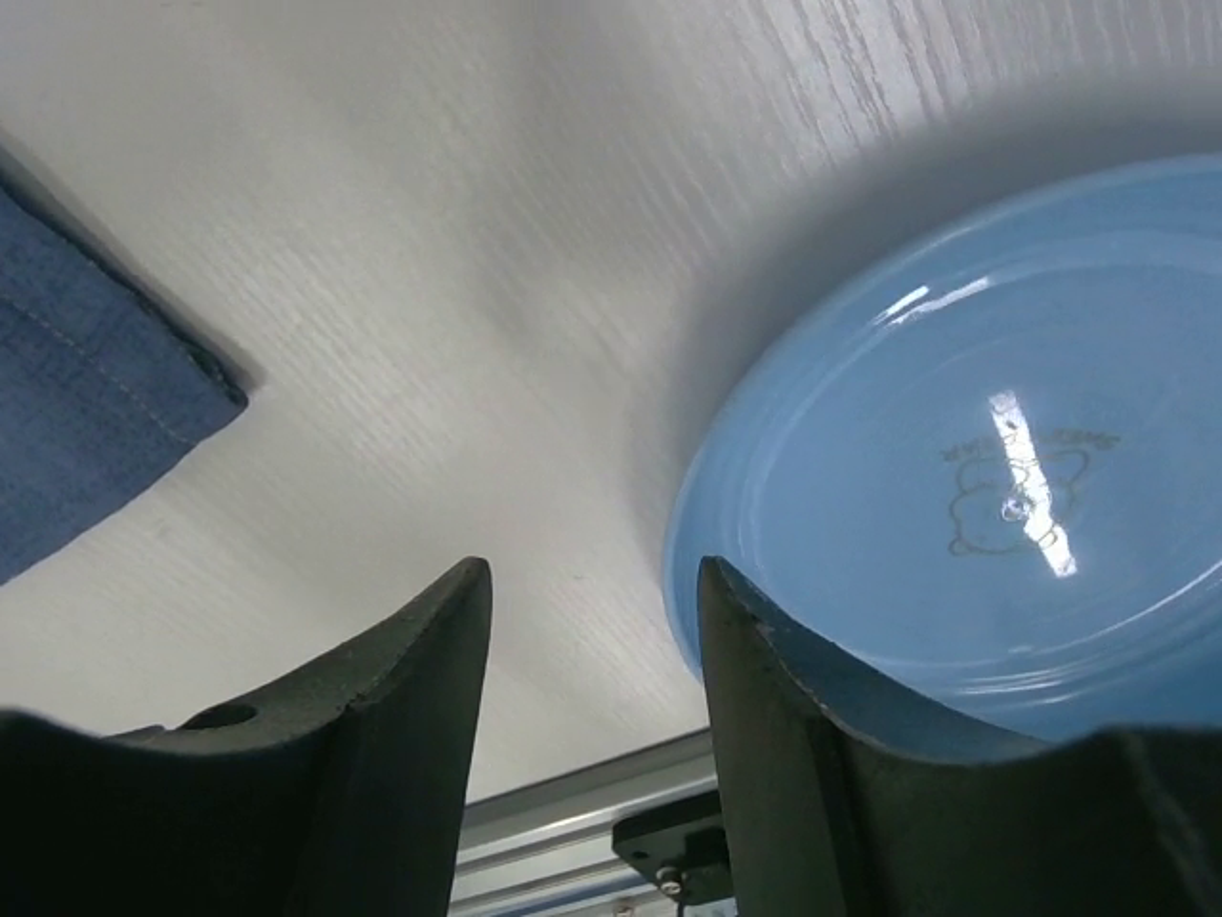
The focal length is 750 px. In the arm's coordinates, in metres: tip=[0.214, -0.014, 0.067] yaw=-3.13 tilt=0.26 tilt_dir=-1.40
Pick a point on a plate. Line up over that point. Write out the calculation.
Plate: at (974, 478)
Spot straight below the gripper: (604, 415)
Gap right in the image ~ 0.101 m
Gap up in the image ~ -0.016 m
Image right, in the arm's axes = (cos(yaw), sin(yaw)) = (cos(-3.13), sin(-3.13)) = (-1.000, -0.012)
Image up, in the arm's axes = (-sin(yaw), cos(yaw)) = (0.012, -1.000)
Move = gap right * image right + gap up * image up = 0.101 * (-1.000, -0.012) + (-0.016) * (0.012, -1.000) = (-0.101, 0.015) m
New position = tip + move = (0.214, -0.014) + (-0.101, 0.015) = (0.113, 0.001) m
Length of the move = sqrt((-0.101)**2 + 0.015**2) = 0.102 m
Lined up to begin with (within 0.02 m)? 0.102 >= 0.02, so no
